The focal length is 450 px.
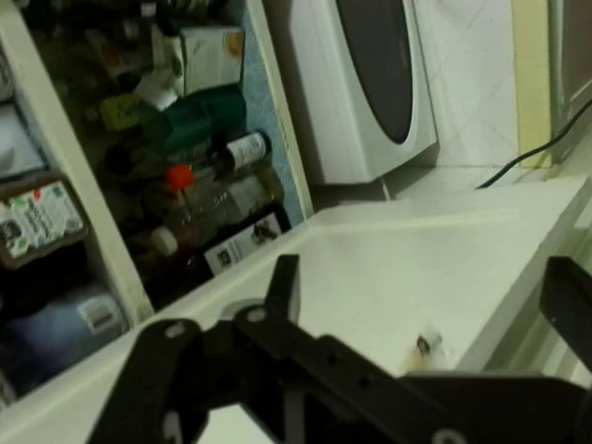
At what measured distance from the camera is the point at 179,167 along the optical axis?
632 mm

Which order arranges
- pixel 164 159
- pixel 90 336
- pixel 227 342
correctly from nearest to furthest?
pixel 227 342, pixel 90 336, pixel 164 159

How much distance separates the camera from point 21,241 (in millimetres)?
463

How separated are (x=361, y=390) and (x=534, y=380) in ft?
0.129

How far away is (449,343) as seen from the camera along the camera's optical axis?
0.274 metres

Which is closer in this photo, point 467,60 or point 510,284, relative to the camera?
point 510,284

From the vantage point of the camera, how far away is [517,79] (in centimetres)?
75.7

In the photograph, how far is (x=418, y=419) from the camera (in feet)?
0.234

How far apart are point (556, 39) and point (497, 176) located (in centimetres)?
24.7

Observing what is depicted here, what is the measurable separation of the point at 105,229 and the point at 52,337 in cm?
13.9

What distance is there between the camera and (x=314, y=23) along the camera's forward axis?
2.256 ft

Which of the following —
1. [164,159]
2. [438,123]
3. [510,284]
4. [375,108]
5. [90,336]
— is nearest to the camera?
[510,284]

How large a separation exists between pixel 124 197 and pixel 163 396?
60.8 cm

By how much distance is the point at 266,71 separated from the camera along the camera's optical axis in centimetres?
67.2

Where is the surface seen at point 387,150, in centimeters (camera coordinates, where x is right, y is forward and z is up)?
(16.1, 78.4, 12.5)

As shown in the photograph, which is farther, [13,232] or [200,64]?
[200,64]

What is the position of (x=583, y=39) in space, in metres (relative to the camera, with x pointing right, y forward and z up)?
(0.611, 0.919, 0.390)

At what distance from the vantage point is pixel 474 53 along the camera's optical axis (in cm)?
78.9

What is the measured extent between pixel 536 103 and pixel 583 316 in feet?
2.442

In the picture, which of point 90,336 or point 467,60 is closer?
point 90,336

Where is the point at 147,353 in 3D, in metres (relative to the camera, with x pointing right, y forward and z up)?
(-0.032, 0.102, -0.029)

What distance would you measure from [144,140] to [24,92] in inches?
7.42

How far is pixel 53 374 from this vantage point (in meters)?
0.528
